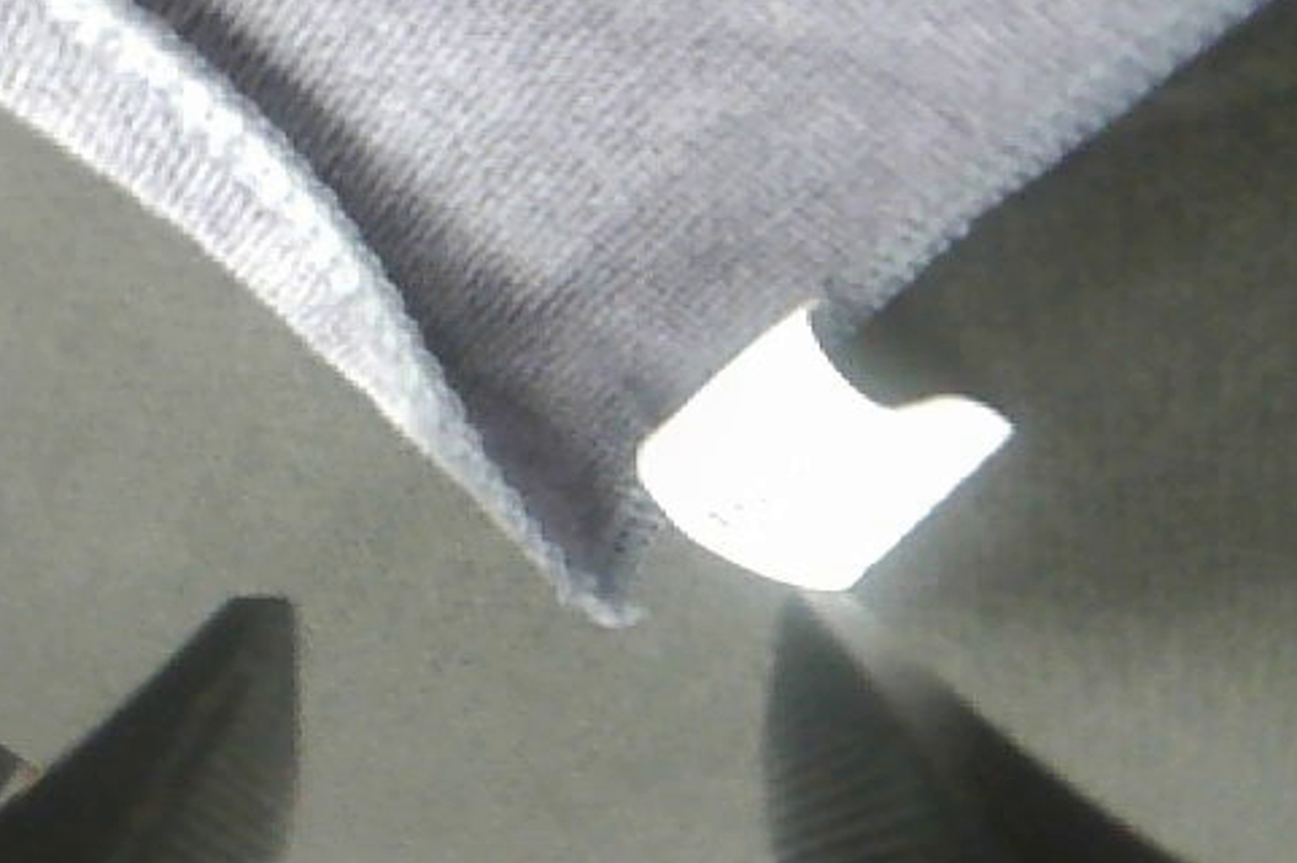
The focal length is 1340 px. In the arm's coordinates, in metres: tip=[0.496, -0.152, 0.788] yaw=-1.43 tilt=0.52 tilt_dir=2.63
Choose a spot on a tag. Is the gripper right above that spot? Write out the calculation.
Tag: pixel (783, 470)
Where the gripper would land: (623, 446)
Error right in the picture ≈ 0.017 m
Error up in the picture ≈ 0.004 m
Picture right, in the arm's axes = (cos(yaw), sin(yaw)) = (cos(-1.43), sin(-1.43)) = (0.140, -0.990)
Picture up, in the arm's axes = (-sin(yaw), cos(yaw)) = (0.990, 0.140)
Move = error right × picture right + error up × picture up = 0.017 × (0.140, -0.990) + 0.004 × (0.990, 0.140) = (0.006, -0.016) m
New position = tip + move = (0.496, -0.152) + (0.006, -0.016) = (0.502, -0.168) m
Distance to move = √(0.006² + (-0.016)²) = 0.017 m
Lined up (within 0.02 m)? 0.017 < 0.02, so yes
